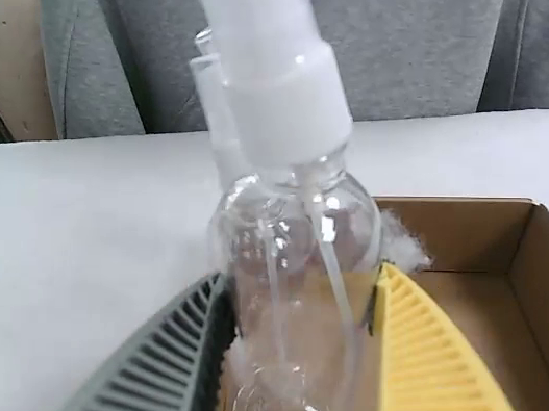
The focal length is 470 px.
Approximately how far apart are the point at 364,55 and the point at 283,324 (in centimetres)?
36.1

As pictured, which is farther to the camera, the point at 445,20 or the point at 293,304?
the point at 445,20

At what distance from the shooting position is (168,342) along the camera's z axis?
0.10 meters

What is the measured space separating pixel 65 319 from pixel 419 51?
368 millimetres

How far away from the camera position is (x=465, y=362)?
0.09 meters

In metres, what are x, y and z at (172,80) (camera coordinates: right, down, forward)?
(-0.100, -0.122, 0.466)

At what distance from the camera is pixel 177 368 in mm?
96

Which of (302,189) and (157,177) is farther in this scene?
(157,177)

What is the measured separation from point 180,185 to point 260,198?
318 millimetres

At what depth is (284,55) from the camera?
0.10 meters

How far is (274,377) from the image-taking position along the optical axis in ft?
0.44

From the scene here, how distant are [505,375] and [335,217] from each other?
0.19 m

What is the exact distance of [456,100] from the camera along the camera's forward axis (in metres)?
0.47

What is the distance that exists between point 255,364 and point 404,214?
0.17 meters

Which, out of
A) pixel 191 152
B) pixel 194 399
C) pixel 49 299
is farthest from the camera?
pixel 191 152

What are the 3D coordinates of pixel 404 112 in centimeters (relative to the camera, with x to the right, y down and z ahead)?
(13.1, -9.4, 47.1)

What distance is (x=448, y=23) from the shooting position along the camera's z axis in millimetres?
424

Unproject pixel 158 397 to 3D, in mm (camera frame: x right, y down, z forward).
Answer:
(-21, 36, 88)

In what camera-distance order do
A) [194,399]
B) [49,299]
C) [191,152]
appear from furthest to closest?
[191,152] → [49,299] → [194,399]

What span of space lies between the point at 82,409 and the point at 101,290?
26.0 cm

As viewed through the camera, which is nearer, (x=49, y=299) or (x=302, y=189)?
(x=302, y=189)

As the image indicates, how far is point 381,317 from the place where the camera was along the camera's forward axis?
117mm

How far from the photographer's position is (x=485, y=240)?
28.0cm
